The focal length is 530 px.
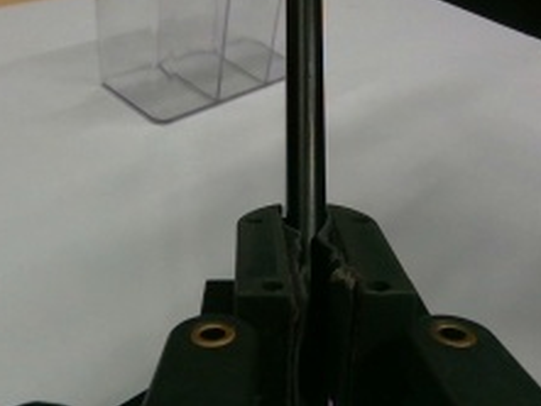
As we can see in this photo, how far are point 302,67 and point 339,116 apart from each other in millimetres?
240

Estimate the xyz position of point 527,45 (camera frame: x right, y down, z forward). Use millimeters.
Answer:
(218, -134, 466)

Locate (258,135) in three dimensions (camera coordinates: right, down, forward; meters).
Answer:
(-0.007, -0.037, 0.300)

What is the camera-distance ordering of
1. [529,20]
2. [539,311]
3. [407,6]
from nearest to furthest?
[539,311], [407,6], [529,20]

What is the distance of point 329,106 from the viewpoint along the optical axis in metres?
0.338

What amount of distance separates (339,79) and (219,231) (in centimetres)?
17.6

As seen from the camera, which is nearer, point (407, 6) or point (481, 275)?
point (481, 275)

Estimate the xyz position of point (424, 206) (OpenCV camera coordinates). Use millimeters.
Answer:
(78, 2, 273)

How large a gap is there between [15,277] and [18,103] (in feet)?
0.418

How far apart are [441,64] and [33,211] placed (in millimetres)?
316

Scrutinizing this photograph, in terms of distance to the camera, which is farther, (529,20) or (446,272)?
(529,20)

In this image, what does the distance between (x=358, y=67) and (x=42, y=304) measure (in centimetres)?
27.9

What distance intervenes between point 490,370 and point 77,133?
254 millimetres

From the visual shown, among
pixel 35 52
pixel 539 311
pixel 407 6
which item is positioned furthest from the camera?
pixel 407 6

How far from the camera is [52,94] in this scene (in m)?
0.301

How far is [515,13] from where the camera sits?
56.3 cm

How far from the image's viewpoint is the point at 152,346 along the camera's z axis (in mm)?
185

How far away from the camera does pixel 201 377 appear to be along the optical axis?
61 millimetres

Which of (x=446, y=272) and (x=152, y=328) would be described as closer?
(x=152, y=328)

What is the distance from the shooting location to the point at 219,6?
10.96 inches

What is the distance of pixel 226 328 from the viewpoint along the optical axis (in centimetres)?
6.8

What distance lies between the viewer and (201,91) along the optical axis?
0.304 m

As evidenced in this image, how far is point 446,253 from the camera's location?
9.78 inches
